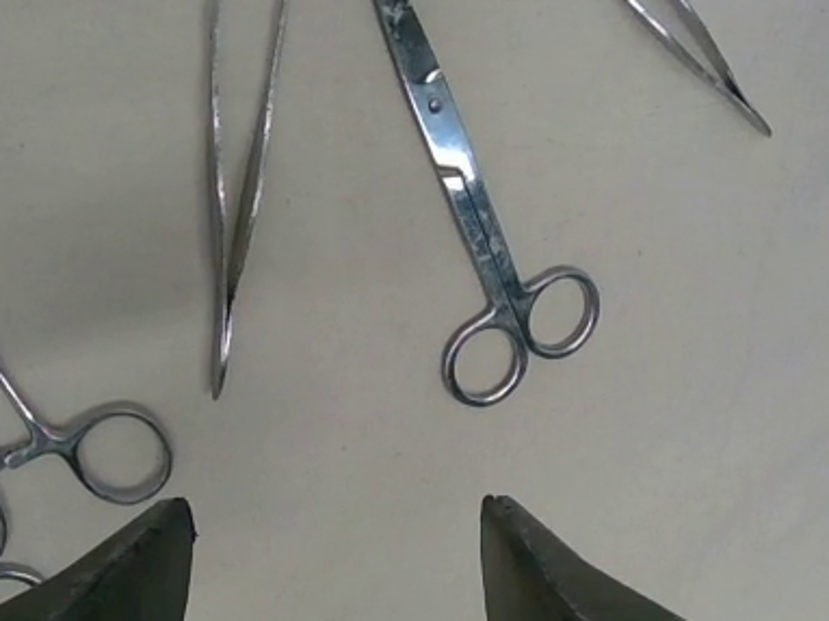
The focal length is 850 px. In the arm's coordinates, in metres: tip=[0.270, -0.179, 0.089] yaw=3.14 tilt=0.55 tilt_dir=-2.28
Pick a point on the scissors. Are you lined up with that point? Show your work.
Scissors: pixel (511, 297)
Going straight down, the gripper lands at: (235, 349)
Gap right in the image ~ 0.080 m
Gap up in the image ~ 0.003 m
Image right, in the arm's axes = (cos(yaw), sin(yaw)) = (cos(3.14), sin(3.14)) = (-1.000, 0.002)
Image up, in the arm's axes = (-sin(yaw), cos(yaw)) = (-0.002, -1.000)
Move = gap right * image right + gap up * image up = 0.080 * (-1.000, 0.002) + 0.003 * (-0.002, -1.000) = (-0.080, -0.003) m
Goal = tip + move = (0.270, -0.179) + (-0.080, -0.003) = (0.190, -0.182) m
Distance to move = sqrt((-0.080)**2 + (-0.003)**2) = 0.080 m
Lined up (within 0.02 m)? 0.080 >= 0.02, so no
